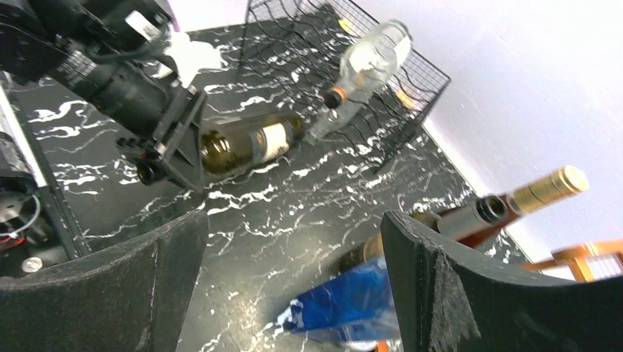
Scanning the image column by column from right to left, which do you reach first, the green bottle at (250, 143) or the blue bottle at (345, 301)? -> the blue bottle
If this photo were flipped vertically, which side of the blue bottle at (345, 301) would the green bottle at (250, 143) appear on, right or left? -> left
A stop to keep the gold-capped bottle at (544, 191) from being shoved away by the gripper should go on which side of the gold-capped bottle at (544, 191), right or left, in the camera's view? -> right
